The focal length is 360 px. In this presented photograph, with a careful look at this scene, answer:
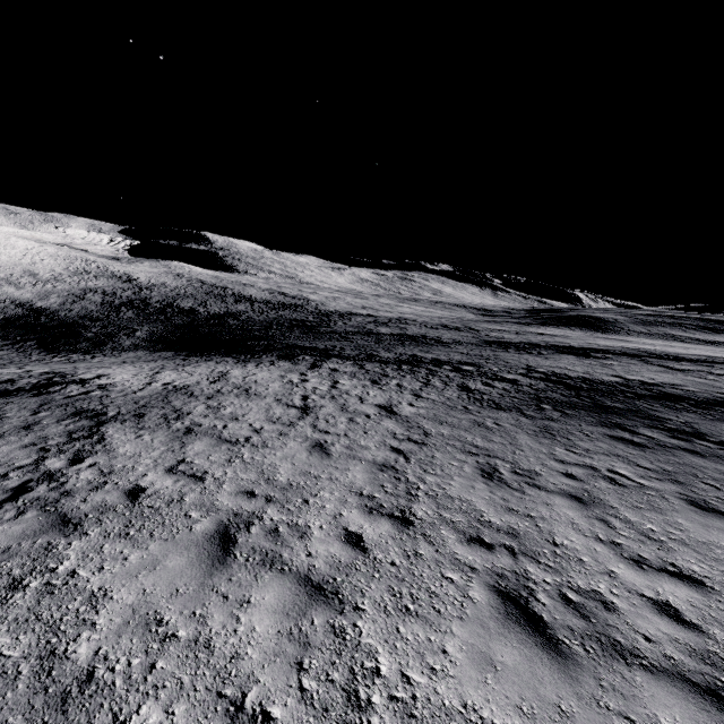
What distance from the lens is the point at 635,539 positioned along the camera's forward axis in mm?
6137

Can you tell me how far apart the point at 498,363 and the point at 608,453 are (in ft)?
53.1

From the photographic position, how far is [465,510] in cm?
669

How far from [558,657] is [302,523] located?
12.2 feet

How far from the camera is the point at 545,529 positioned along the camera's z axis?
245 inches

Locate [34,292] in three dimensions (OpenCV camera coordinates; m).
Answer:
(-61.80, -13.13, 68.31)

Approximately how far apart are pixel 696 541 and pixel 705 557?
0.48 meters

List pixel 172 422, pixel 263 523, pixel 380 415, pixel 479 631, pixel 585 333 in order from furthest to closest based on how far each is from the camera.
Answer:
pixel 585 333 > pixel 380 415 > pixel 172 422 > pixel 263 523 > pixel 479 631

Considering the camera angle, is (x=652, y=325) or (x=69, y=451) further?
(x=652, y=325)

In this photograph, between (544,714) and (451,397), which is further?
(451,397)

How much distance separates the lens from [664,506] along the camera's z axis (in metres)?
7.32

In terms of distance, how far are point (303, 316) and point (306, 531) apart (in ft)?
211

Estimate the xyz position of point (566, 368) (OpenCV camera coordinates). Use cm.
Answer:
(1324, 40, 2347)

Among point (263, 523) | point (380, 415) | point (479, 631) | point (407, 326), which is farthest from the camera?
point (407, 326)

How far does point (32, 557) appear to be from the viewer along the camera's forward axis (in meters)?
4.73

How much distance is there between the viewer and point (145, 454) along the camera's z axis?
329 inches

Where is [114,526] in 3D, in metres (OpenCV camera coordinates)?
(-3.76, 2.50, 5.50)

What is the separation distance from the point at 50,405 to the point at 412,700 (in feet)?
47.8

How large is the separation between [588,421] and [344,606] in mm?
12140

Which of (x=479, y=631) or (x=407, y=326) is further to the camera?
(x=407, y=326)

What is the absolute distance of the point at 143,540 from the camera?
205 inches

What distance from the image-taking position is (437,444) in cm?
1027

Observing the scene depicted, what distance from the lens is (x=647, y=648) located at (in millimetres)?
3988
